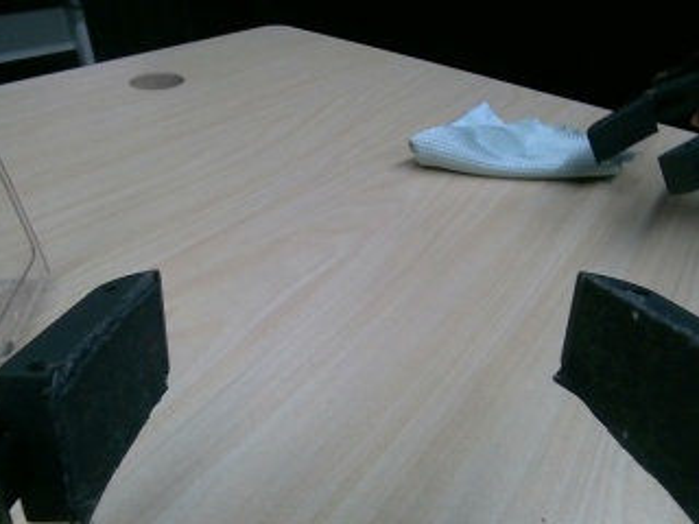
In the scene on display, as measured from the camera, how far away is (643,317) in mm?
80

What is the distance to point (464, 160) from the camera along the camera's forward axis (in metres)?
0.323

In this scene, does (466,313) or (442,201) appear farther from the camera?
(442,201)

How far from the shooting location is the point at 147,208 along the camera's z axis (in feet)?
0.894

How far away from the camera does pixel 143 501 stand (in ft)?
0.482

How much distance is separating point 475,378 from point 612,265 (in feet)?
0.403

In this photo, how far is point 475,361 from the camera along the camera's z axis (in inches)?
8.02

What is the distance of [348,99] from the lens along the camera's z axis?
0.428 meters

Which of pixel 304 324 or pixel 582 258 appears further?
pixel 582 258

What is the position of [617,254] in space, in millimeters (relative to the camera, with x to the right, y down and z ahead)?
(149, -4, 272)

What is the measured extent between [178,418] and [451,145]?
0.242 metres

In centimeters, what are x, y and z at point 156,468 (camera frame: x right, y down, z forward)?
(-6.5, 7.0, 15.5)

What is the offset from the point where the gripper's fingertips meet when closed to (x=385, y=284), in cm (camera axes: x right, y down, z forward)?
(1.4, 0.4, 12.3)

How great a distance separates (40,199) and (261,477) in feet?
0.728

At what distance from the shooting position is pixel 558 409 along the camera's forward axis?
0.619 ft

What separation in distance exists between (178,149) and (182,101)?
9.2 centimetres

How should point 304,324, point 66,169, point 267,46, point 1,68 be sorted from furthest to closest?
1. point 1,68
2. point 267,46
3. point 66,169
4. point 304,324

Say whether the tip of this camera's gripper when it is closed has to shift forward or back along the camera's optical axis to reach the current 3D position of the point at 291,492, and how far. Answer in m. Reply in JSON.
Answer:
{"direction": "forward", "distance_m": 0.040}

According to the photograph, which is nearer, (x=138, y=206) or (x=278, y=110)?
(x=138, y=206)

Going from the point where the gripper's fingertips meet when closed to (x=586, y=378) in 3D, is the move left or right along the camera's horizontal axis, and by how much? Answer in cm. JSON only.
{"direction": "right", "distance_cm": 4.2}

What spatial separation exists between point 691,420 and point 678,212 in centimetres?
29.5

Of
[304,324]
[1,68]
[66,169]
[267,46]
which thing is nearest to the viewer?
[304,324]

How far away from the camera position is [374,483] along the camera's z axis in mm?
159

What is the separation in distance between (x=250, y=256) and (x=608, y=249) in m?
0.200

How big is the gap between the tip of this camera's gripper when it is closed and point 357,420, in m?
0.081

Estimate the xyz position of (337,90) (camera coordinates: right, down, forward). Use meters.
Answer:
(-0.012, -0.160, 0.442)

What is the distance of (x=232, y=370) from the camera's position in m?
0.189
